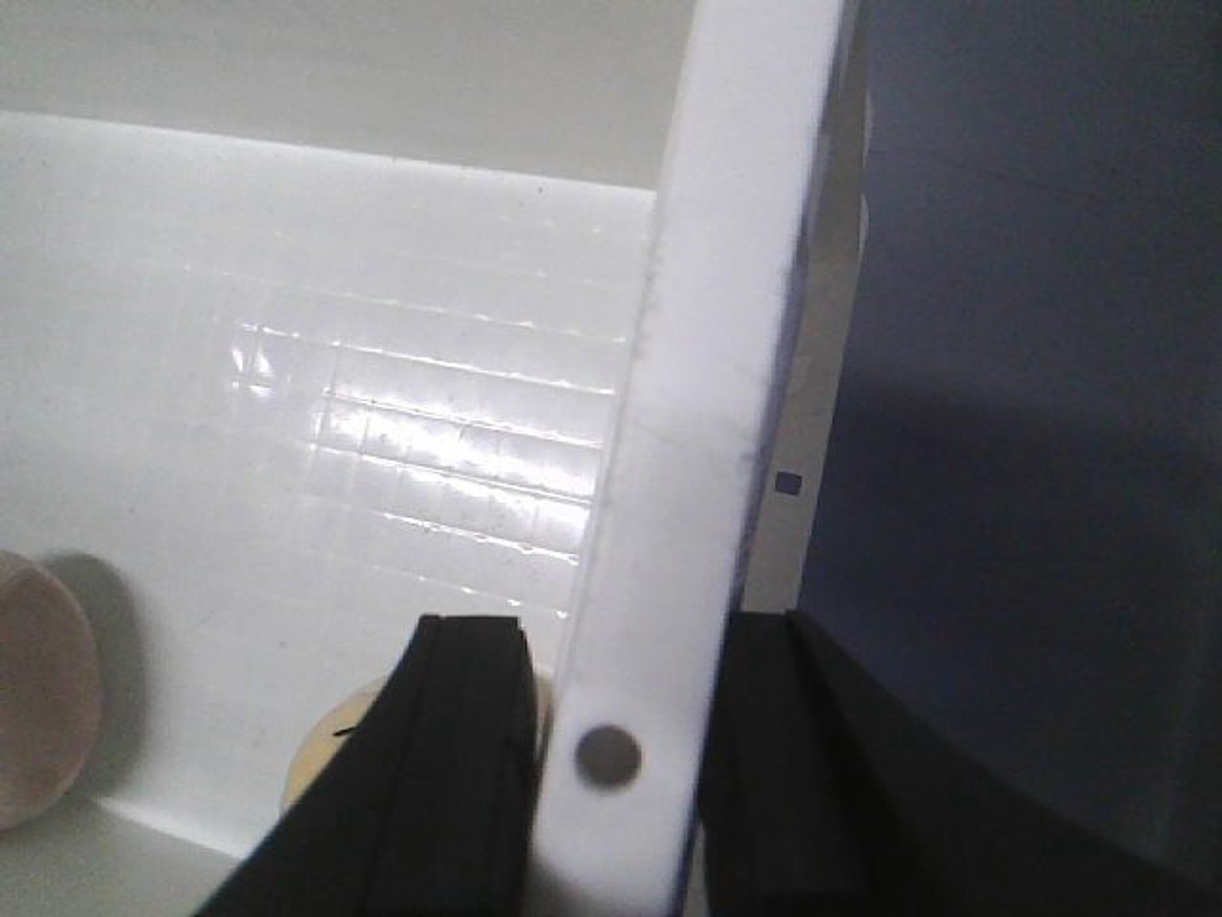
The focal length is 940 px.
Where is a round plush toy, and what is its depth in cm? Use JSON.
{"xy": [48, 654], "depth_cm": 33.0}
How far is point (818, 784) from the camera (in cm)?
8.2
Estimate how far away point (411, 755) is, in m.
0.083
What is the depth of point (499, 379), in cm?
34.0
